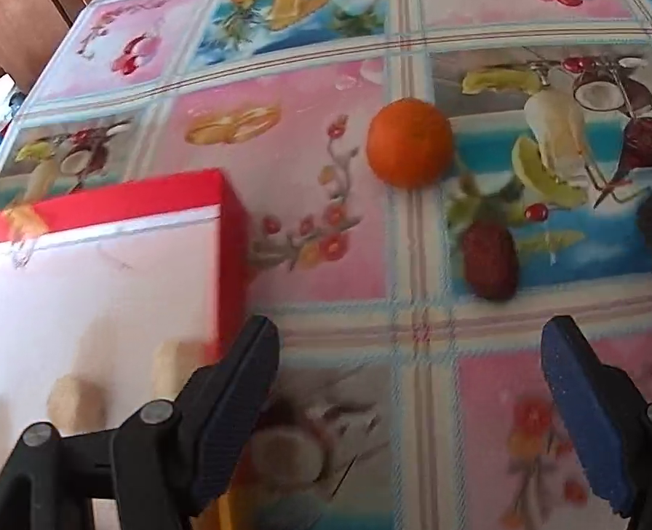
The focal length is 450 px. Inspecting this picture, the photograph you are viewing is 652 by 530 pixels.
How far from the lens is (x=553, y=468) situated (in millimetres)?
114

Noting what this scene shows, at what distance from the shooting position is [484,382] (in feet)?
0.434

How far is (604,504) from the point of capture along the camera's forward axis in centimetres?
10.4

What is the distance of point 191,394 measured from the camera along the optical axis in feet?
0.293

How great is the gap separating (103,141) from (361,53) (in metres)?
0.159

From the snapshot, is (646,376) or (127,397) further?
(127,397)

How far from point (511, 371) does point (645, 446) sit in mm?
70

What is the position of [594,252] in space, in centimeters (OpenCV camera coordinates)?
(9.4, -0.2, 13.8)

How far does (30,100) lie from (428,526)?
1.208 ft

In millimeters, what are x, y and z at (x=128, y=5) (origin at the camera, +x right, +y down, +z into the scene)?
(-183, -213, 314)

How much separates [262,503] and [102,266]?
0.122 m

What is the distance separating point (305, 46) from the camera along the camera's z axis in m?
0.225

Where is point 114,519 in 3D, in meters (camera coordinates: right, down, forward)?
(-0.084, 0.098, 0.137)

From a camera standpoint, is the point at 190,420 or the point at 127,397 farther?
the point at 127,397

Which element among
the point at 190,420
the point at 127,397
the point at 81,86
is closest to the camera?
the point at 190,420

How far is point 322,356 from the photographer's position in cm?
15.2

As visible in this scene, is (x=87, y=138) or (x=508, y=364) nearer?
(x=508, y=364)

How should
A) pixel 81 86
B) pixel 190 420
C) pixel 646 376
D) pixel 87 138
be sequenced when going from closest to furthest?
pixel 190 420 → pixel 646 376 → pixel 87 138 → pixel 81 86

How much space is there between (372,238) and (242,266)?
0.050m

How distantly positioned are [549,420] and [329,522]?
7.7 cm

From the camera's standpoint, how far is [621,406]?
0.070 meters

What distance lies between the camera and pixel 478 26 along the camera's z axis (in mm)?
199

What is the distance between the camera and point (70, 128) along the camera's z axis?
25.2cm
